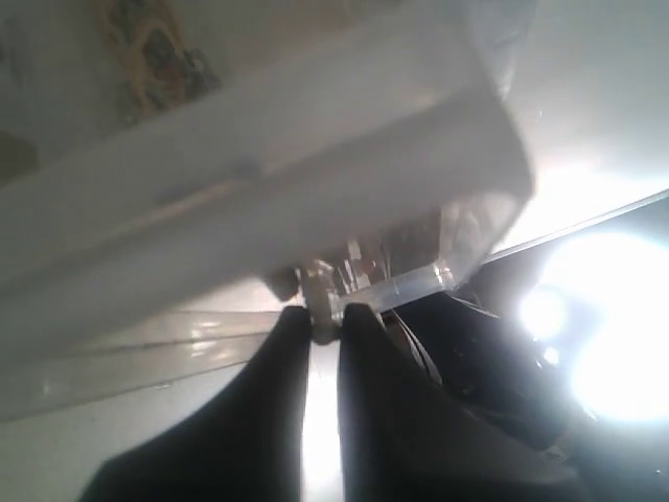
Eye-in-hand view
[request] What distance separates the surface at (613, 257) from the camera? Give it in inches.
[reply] 105.5 inches
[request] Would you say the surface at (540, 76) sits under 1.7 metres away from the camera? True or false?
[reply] True
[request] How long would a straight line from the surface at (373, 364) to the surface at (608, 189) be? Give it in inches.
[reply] 74.3 inches
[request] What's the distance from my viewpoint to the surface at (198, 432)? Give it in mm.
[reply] 65 millimetres
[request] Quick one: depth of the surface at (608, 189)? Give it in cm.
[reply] 173.5 centimetres
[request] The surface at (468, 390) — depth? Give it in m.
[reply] 0.316 metres
